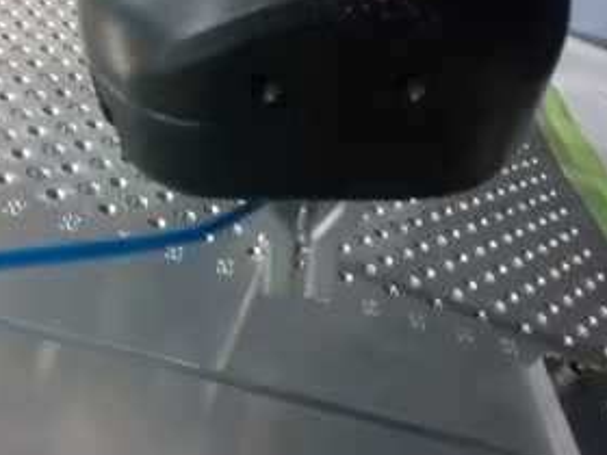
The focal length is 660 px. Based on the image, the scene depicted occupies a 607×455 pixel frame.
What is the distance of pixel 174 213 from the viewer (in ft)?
0.872

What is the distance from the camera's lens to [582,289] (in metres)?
0.331

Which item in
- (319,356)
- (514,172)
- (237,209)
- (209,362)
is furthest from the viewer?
(514,172)

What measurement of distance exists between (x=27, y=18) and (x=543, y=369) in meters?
0.314

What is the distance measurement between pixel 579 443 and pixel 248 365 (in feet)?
0.389

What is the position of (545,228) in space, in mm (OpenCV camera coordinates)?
(130, 1, 371)

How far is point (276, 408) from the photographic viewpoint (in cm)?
20.3

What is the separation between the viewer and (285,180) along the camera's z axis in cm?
9.1

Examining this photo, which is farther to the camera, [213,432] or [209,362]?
[209,362]

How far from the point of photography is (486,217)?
358 mm

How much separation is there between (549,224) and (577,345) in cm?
10.4

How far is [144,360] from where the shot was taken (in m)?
0.199

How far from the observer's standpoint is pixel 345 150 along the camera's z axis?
87 mm

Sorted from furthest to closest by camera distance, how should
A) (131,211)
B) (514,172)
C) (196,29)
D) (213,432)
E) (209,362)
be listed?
(514,172), (131,211), (209,362), (213,432), (196,29)

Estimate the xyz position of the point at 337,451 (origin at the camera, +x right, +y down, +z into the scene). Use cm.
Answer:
(1.0, 6.8, 19.8)

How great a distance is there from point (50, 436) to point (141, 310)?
0.185 ft

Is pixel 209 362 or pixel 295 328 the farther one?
pixel 295 328

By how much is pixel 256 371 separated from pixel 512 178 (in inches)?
10.05

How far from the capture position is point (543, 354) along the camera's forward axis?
0.277m

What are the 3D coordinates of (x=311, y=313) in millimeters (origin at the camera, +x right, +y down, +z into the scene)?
(3, 32, 246)

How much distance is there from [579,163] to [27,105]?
1.183 ft

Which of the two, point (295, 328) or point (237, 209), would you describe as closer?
point (295, 328)

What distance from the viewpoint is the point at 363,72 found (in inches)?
3.14
